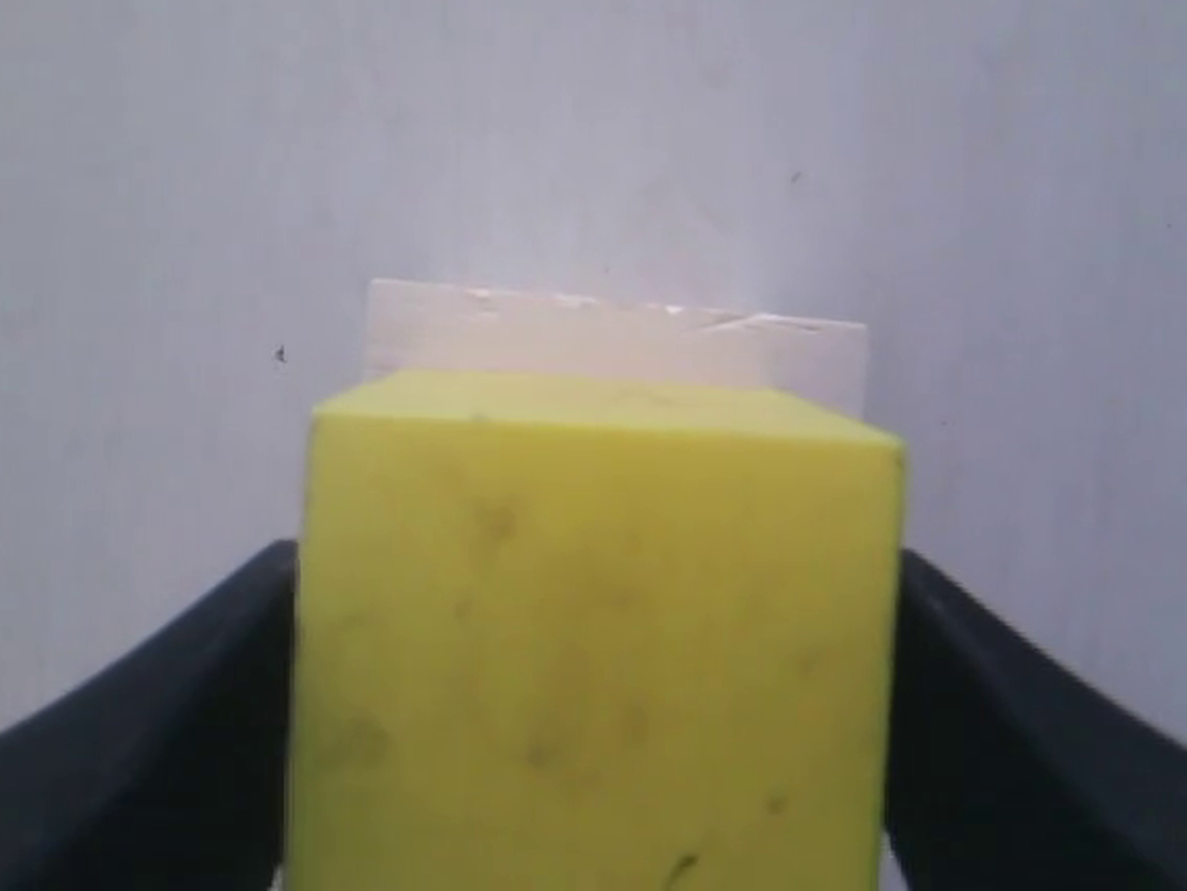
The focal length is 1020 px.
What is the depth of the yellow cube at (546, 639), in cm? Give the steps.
Real size ≈ 5.6 cm
Edge pixels: (299, 627), (889, 656)
Size in the image = sqrt((889 - 299)^2 + (656 - 627)^2) = 591 px
Depth = focal length * real size / size in the image = 1020 * 5.6 / 591 = 9.7 cm
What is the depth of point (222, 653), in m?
0.089
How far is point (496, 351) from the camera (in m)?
0.161
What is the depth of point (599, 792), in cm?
9.4
